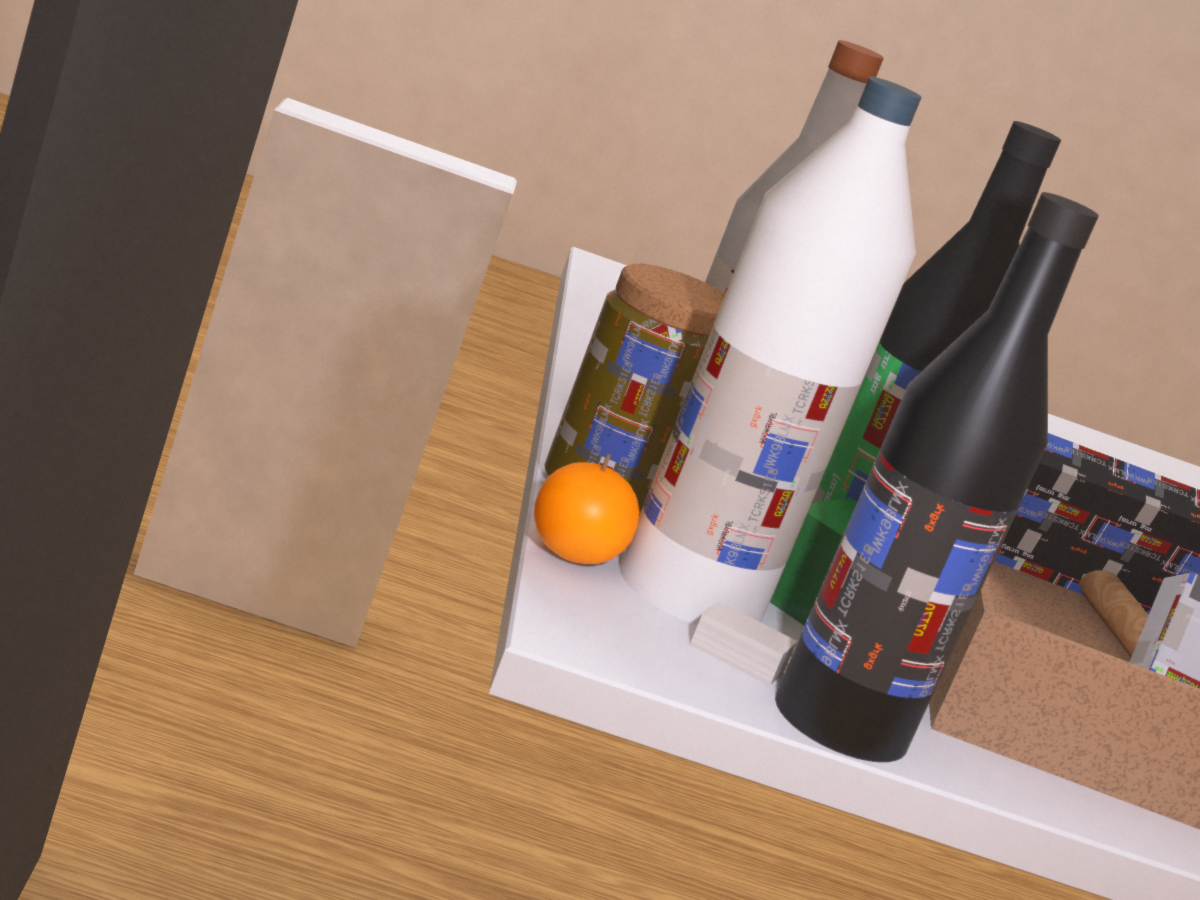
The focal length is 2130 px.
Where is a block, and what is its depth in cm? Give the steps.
Location: (743, 643)
Endpoints: (700, 621), (786, 665)
Size in the image = √((786 - 700)² + (665 - 621)²) = 97 px
Actual size ≈ 5.3 cm
Distance from the camera = focal length · actual size / size in the image = 2130 · 5.3 / 97 = 116.4 cm
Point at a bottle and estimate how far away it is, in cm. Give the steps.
Location: (935, 511)
Endpoints: (827, 746), (1074, 201)
Size in the image = √((1074 - 827)² + (746 - 201)²) = 598 px
Actual size ≈ 30.5 cm
Distance from the camera = focal length · actual size / size in the image = 2130 · 30.5 / 598 = 108.6 cm
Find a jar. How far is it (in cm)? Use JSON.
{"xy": [636, 373], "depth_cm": 125.7}
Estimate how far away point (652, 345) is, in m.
1.250
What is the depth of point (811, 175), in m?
1.128
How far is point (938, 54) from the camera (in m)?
4.453
